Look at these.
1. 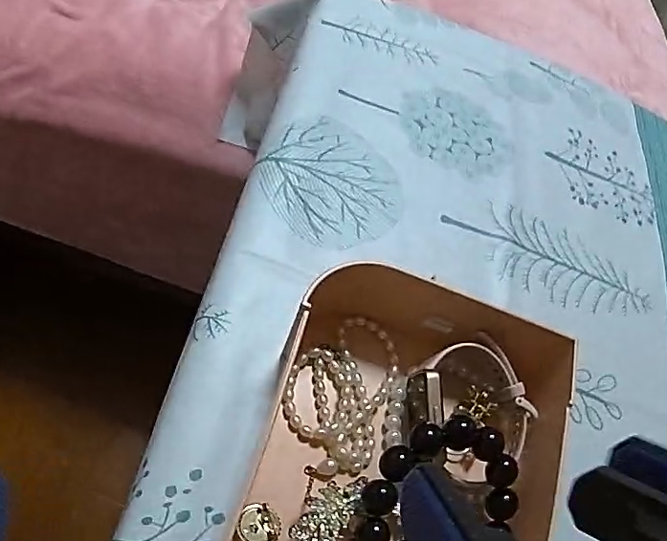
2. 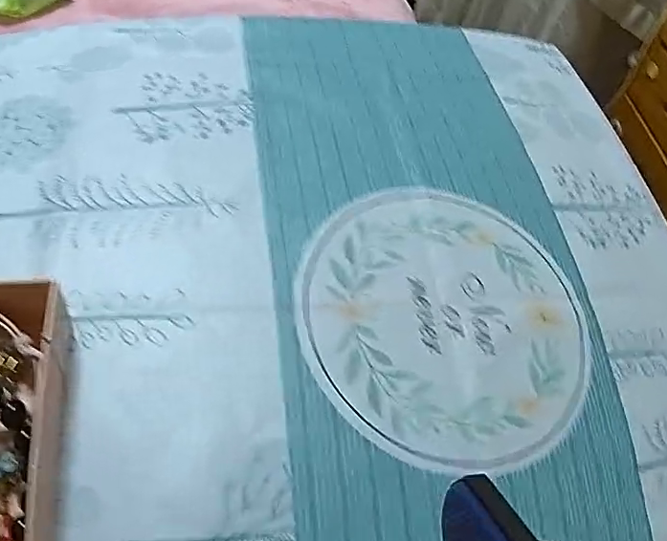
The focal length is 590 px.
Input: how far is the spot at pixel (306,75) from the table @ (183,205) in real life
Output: 17.8cm.
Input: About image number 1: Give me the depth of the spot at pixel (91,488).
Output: 79.1cm.
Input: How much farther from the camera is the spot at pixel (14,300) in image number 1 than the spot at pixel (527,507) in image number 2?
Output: 60.0cm.
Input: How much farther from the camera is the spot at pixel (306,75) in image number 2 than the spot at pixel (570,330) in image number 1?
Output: 14.9cm.
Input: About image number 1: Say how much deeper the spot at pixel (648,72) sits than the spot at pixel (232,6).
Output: 16.5cm.
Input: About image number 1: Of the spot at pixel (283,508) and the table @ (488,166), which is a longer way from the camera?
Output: The table @ (488,166).
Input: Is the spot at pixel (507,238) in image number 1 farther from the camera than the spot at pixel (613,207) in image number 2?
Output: No.
